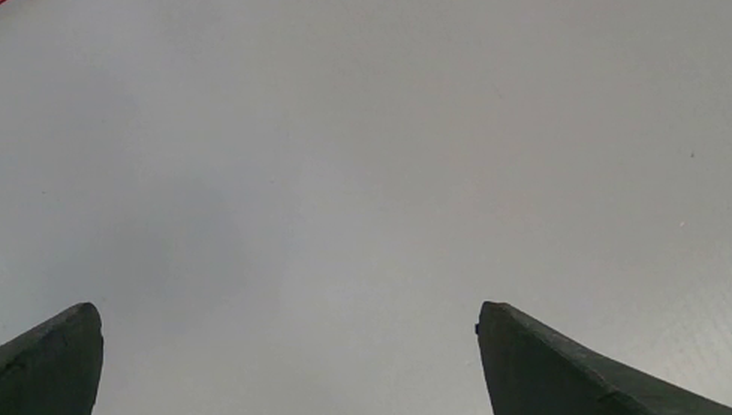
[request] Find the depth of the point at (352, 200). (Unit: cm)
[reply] 29.7 centimeters or so.
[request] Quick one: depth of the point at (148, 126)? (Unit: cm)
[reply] It's 29.8 centimeters away.
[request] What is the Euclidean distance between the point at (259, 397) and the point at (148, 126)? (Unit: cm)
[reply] About 13.6 centimeters.
